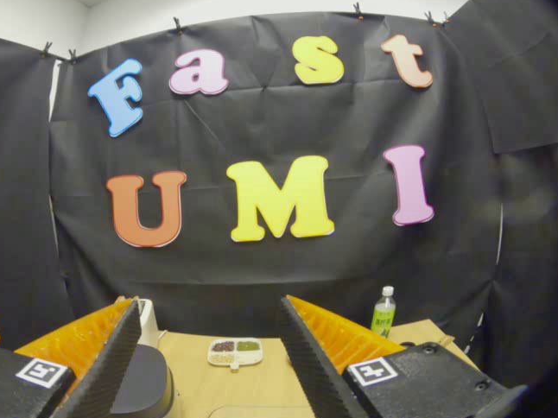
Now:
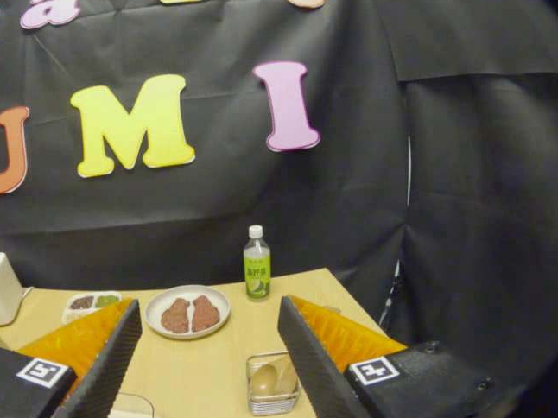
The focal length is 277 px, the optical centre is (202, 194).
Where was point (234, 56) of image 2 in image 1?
[366, 140]
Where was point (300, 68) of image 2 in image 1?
[419, 151]
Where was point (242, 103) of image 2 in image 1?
[374, 183]
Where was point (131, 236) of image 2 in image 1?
[273, 294]
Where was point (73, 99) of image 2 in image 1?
[229, 171]
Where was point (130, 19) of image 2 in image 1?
[276, 97]
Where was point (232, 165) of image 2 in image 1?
[364, 237]
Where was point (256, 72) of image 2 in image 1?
[386, 155]
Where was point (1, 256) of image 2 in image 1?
[148, 303]
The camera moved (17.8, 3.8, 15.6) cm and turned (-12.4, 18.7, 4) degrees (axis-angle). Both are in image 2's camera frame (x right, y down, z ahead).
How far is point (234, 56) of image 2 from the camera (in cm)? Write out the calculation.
Match in image 1: (366, 140)
Lens distortion: too large to triangulate
Depth by eye ~ 77.3 cm
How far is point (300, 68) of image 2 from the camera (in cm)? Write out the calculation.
Match in image 1: (419, 151)
Lens distortion: too large to triangulate
Depth by eye ~ 76.9 cm
